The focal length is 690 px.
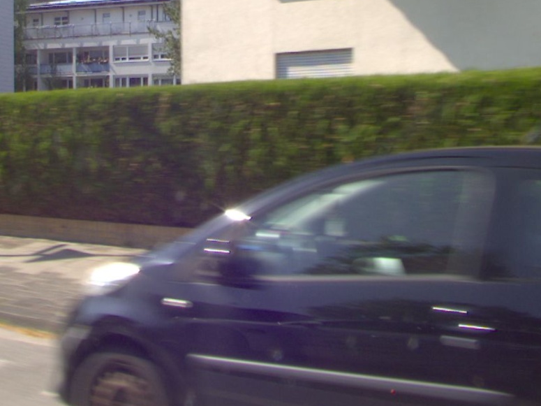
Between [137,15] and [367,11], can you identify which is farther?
[137,15]

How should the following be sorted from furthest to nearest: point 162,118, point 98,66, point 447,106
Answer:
1. point 98,66
2. point 162,118
3. point 447,106

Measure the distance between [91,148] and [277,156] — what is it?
2401 mm

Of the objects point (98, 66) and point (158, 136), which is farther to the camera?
point (98, 66)

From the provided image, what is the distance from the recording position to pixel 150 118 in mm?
7877

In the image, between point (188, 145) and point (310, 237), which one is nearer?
point (310, 237)

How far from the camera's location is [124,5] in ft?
213

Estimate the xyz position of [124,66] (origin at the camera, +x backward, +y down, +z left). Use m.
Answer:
(-63.83, -12.55, 13.98)

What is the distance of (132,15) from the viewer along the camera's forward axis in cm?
6483

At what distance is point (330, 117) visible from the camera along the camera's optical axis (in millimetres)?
7099

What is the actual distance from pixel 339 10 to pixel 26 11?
176ft

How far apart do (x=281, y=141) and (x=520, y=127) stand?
224 centimetres

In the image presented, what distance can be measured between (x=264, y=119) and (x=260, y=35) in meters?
8.61

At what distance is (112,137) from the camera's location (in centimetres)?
810

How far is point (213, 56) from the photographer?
629 inches

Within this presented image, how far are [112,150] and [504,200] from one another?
6.12 m

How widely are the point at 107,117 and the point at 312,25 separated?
7.99 m

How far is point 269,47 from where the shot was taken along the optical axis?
50.5 feet

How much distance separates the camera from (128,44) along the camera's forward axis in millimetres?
63545

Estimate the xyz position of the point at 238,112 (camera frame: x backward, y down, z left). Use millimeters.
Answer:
(-7449, -943, 355)

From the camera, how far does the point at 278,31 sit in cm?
1528

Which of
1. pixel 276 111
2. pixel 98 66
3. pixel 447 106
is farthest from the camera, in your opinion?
pixel 98 66

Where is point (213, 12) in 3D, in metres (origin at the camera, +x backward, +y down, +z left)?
(-15.84, -4.29, 1.33)
